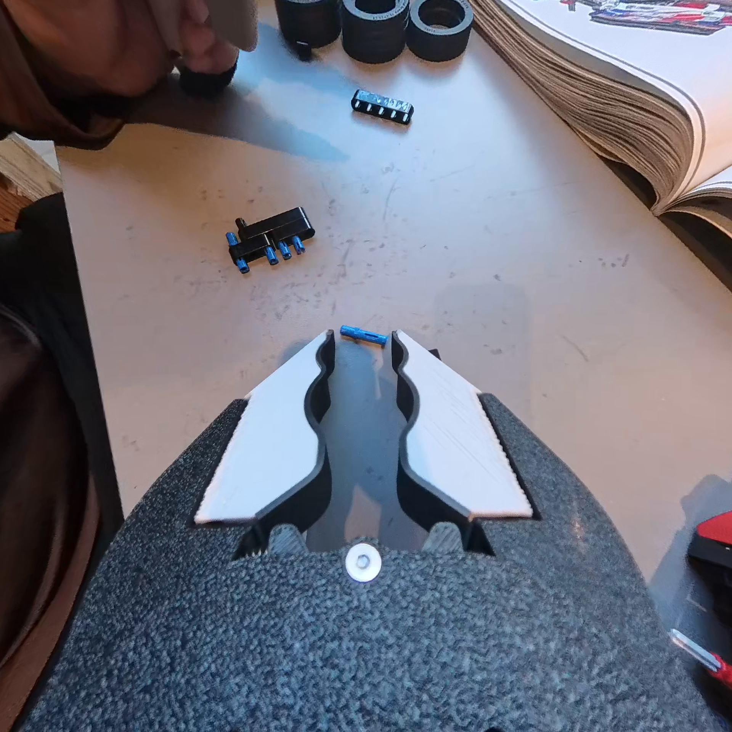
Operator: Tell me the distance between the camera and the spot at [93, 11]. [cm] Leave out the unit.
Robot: 14.4
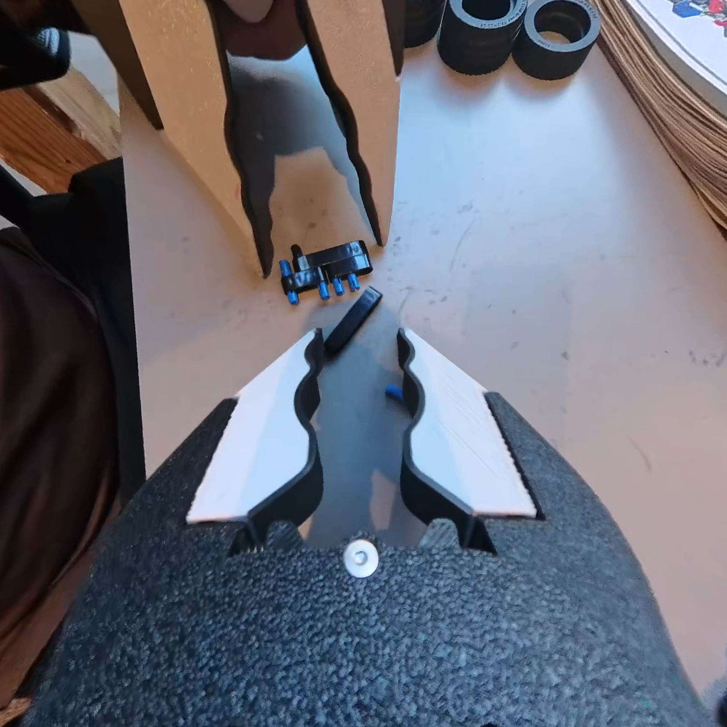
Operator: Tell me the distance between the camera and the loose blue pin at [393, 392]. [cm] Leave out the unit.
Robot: 14.6
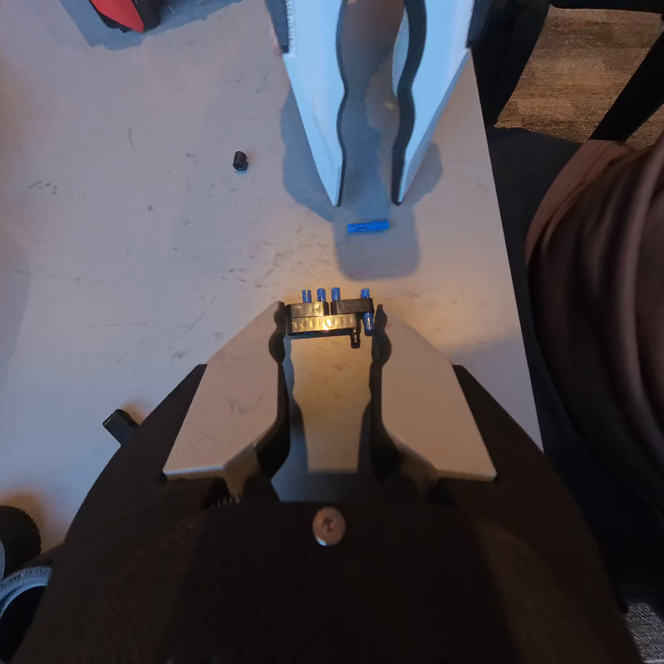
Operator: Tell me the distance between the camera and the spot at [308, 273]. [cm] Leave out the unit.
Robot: 16.0
